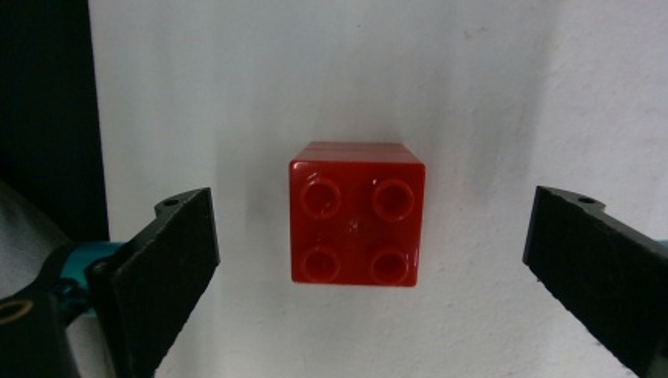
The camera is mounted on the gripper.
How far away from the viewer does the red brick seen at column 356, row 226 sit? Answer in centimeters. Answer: 8
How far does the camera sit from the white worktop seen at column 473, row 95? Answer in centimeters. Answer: 11
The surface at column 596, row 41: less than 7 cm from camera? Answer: no
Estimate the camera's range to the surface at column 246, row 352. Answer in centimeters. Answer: 14
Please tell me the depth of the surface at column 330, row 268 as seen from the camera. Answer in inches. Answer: 3
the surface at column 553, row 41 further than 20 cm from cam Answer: no
